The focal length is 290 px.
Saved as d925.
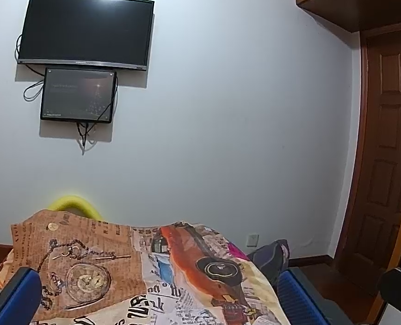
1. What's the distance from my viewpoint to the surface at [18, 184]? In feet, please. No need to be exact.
4 ft
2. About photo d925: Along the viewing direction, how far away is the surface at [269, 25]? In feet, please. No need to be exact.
6 ft
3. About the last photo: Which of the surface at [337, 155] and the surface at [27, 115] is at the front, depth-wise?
The surface at [27, 115]
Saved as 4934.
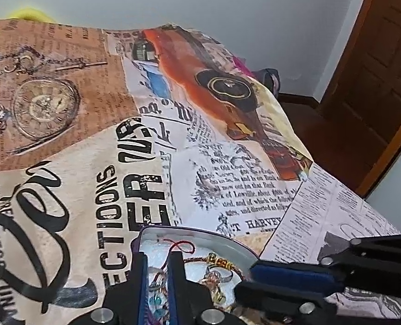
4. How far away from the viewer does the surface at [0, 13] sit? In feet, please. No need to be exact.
3 ft
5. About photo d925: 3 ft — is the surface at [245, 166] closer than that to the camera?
No
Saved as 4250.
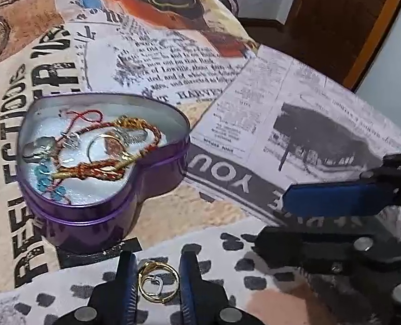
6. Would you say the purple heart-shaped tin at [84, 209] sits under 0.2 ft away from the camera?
No
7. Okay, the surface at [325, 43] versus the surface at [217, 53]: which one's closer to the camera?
The surface at [217, 53]
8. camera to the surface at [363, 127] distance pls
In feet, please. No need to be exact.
1 ft
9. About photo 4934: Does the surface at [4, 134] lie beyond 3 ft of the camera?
No
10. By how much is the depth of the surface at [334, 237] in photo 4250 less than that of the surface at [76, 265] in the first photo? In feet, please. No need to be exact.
2 ft
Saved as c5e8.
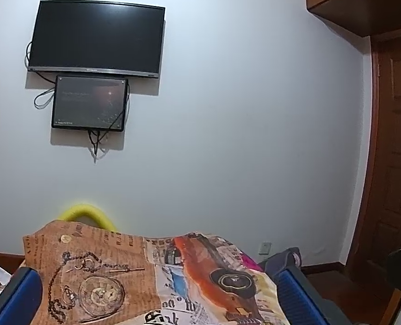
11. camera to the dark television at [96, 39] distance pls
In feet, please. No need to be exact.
4 ft
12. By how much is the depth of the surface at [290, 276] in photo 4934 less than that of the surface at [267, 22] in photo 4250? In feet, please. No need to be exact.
6 ft
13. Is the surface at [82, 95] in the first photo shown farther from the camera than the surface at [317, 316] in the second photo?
Yes
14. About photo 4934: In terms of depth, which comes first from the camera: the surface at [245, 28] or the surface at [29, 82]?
The surface at [29, 82]
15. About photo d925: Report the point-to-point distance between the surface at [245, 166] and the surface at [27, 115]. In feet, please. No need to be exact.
4 ft
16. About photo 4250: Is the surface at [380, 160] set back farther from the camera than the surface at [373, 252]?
Yes
